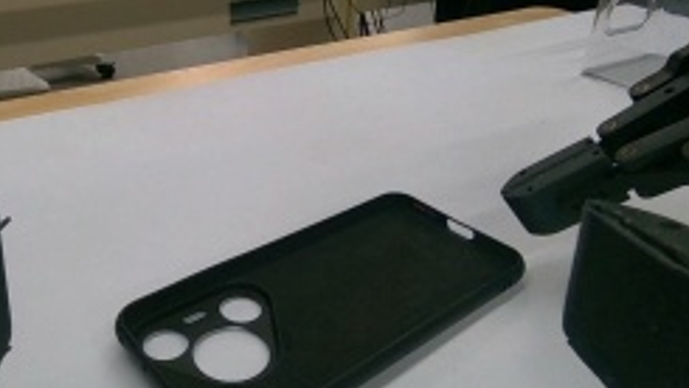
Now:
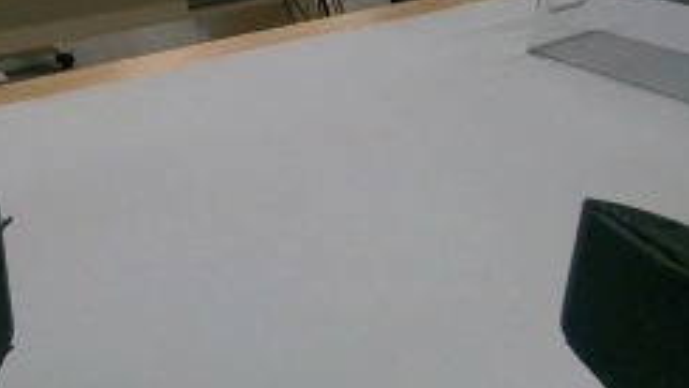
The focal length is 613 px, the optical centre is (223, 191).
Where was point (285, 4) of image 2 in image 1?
[326, 21]
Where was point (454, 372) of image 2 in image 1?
[512, 386]
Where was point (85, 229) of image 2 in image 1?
[143, 231]
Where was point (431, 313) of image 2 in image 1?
[488, 327]
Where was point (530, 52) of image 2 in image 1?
[584, 74]
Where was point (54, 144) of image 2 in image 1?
[111, 149]
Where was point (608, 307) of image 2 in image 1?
on the gripper
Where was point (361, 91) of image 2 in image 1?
[412, 108]
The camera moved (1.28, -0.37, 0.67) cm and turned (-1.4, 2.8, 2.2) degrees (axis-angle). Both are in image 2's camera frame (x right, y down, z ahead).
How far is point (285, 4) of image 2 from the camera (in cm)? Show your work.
Match in image 1: (326, 21)
Lens distortion: small
Without the rotation = (326, 21) rotated by (1.4, -2.8, -2.2) degrees = (289, 3)
Disparity in x = 289 - 285 = 4 px, too small to triangulate
Estimated depth: about 174.4 cm
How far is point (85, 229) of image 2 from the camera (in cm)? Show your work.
Match in image 1: (143, 231)
Lens distortion: small
Without the rotation = (143, 231) rotated by (1.4, -2.8, -2.2) degrees = (114, 220)
Disparity in x = 114 - 85 = 29 px
Pixels from centre = 114 - 223 = -109 px
Depth = (focal length * move right - pixels from centre * move ahead) / disparity = (613 * 1.28 - (-109) * 0.67) / 29 = (784.64 - (-73.03)) / 29 = 857.67 / 29 = 29.6 cm
